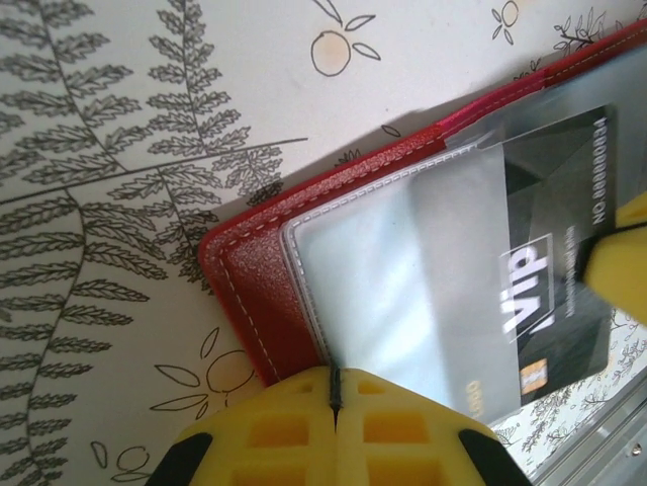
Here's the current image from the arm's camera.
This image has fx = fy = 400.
Query: Guess how far the red cover at (254, 305) is from the lens. Use centimeters. Answer in a sentence.
Result: The depth is 7.7 cm.
Query: Using depth, how far is the red cover at (254, 305) from the surface at (352, 31)? Use centimeters. Tell me briefly.
Result: 5.6 cm or so.
Query: Estimate the true distance between the surface at (94, 171) and the surface at (286, 250). Use centimeters. Answer in a sentence.
Result: That's roughly 3.4 cm.
Query: Give me the depth of the surface at (354, 258). Use centimeters. Tell me briefly.
Result: Looks like 8.3 cm.
Query: How far is the surface at (505, 257) from the surface at (354, 258)? Use centimeters. Tell me briefly.
Result: Close to 4.3 cm.
Query: Tell me the distance between the surface at (578, 426) and the surface at (310, 54). Use centimeters. Tell me briefly.
Result: 24.9 cm or so.
Query: How far away does the surface at (352, 31) sit from the point where this was shot? Use centimeters. Tell me briefly.
Result: Roughly 7.4 cm from the viewpoint.
Query: Do you think the surface at (505, 257) or the surface at (310, 54) is closer to the camera? Tell me briefly.
Result: The surface at (310, 54), it seems.
